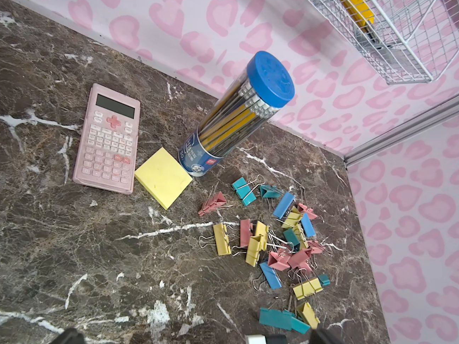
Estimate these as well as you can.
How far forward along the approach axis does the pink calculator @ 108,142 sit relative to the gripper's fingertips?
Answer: 0.295m
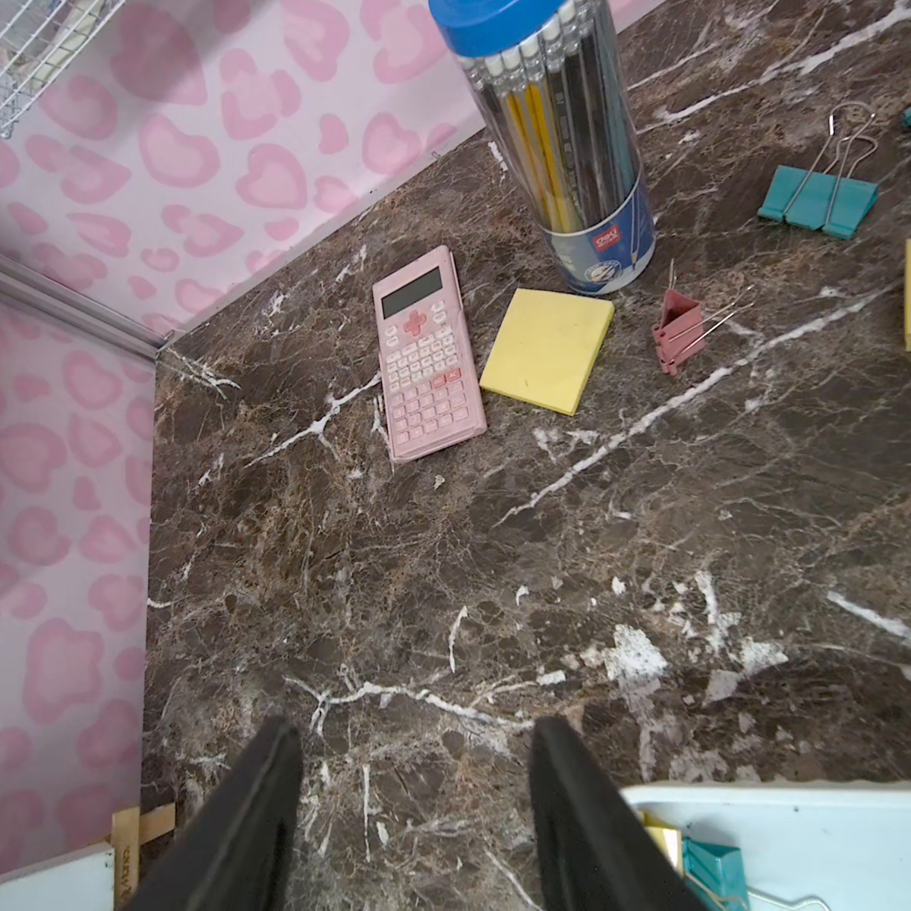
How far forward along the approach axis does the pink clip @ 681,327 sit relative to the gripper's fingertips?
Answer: 0.227m
